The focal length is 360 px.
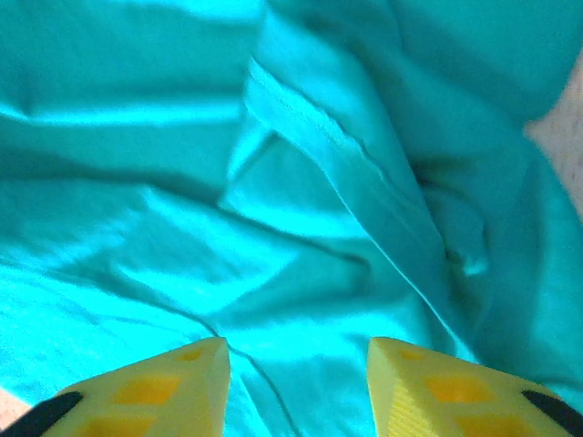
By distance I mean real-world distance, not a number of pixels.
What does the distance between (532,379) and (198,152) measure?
0.191 meters

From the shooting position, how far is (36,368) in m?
0.217

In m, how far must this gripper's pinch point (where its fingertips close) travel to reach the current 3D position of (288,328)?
0.089

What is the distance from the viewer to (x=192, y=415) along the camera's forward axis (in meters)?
0.065

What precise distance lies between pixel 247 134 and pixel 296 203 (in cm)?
3.8

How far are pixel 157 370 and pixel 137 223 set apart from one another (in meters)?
0.138

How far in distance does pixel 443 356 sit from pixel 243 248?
0.384 ft

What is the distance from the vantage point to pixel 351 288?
17.3 cm

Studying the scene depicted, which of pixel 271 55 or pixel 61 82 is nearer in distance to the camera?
pixel 271 55

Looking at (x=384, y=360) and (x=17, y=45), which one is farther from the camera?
(x=17, y=45)

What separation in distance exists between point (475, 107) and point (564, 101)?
4.3 centimetres

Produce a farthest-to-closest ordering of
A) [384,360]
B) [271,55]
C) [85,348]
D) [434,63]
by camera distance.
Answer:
[85,348]
[434,63]
[271,55]
[384,360]

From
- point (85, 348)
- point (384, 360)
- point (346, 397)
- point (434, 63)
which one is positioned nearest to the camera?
point (384, 360)

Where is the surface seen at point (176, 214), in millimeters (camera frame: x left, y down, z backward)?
(62, -4, -190)

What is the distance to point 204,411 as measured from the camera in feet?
0.237

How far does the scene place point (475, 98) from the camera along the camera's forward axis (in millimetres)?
159

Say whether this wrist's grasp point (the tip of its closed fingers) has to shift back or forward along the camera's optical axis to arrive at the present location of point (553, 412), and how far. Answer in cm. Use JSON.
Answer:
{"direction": "back", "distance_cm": 3.6}

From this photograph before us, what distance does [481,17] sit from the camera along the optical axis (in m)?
0.161

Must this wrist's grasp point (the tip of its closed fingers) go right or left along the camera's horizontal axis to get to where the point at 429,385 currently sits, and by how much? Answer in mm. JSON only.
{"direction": "right", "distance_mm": 25}

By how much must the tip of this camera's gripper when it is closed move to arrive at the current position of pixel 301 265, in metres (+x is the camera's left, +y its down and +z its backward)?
(-0.003, -0.014, -0.079)

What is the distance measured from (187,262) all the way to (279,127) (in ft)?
0.291

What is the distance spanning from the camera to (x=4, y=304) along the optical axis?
20.7 centimetres

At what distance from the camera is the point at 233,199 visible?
0.566ft

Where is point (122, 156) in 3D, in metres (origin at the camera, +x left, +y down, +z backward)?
(0.093, -0.036, -0.194)

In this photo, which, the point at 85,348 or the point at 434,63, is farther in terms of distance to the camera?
the point at 85,348

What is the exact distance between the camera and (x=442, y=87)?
157mm

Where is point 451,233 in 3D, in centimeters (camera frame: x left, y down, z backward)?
(-7.0, 0.5, -15.7)
